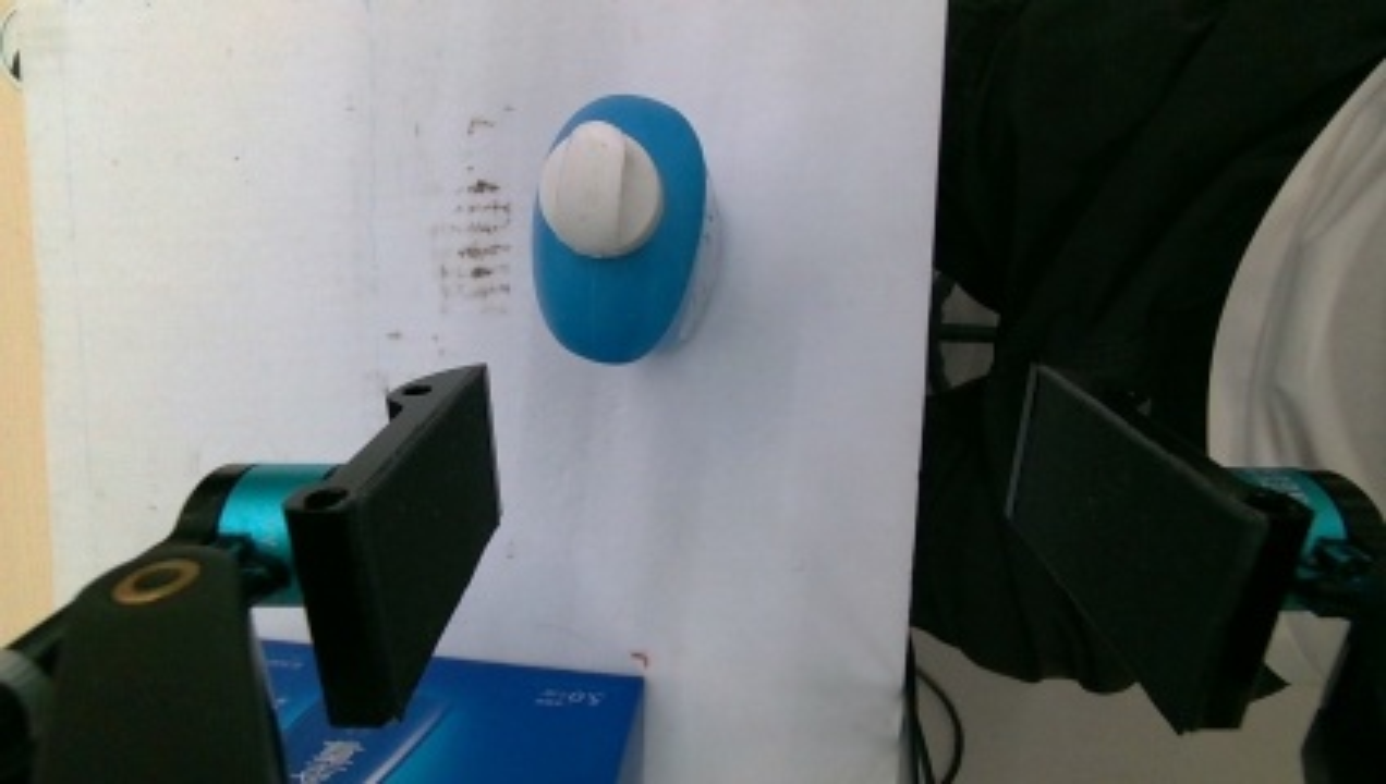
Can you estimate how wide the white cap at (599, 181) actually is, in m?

0.034

